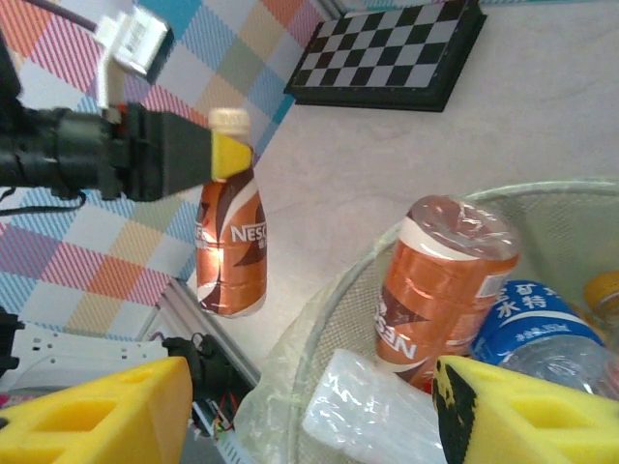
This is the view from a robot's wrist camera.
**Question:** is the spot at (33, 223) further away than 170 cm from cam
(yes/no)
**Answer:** No

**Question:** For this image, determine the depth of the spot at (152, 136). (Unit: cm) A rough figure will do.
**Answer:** Close to 26 cm.

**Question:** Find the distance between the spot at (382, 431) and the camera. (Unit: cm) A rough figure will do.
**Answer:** 20 cm, roughly.

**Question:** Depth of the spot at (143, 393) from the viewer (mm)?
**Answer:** Depth: 71 mm.

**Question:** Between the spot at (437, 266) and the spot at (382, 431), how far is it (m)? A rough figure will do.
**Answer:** I get 0.09 m.

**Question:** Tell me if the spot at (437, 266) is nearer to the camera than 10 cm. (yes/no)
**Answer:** No

